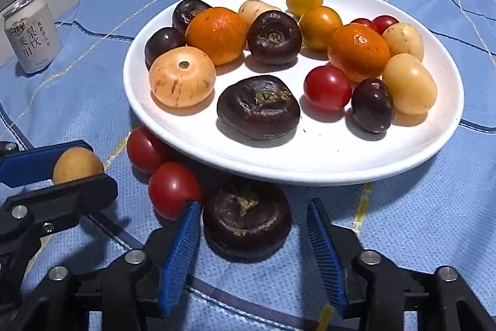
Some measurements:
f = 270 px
(1) In a y-up frame laid over the photo, is the y component of the offset vector from the chestnut near (273, 35) toward the cherry tomato near (327, 87) positive or negative?
(A) positive
(B) negative
Solution: B
(2) Imagine arms parked at each side of the frame. Which arm, left or right, would need to stretch less to reach the cherry tomato near (327, 87)?
(A) right
(B) left
Solution: A
